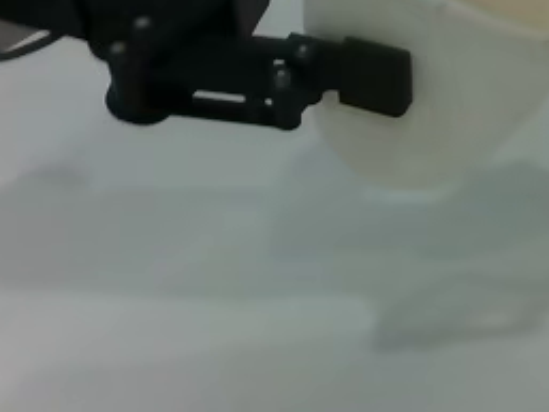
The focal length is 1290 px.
> How far away from the viewer does the point at [280, 182] sit? Use a full sentence.
The point at [280, 182] is at a depth of 52 centimeters.
> Find the depth of the point at [355, 208]. Use a full sentence.
The distance from the camera to the point at [355, 208] is 49 centimeters.
> Tell me how far into the scene the point at [77, 16] sits, measured from the camera. Use a full sentence.
The range from the camera to the point at [77, 16] is 33 centimeters.
> Which one is more in the foreground, the point at [453, 246] or the point at [60, 308]? Use a full sentence.
Measured from the camera, the closer of the point at [453, 246] and the point at [60, 308] is the point at [453, 246].
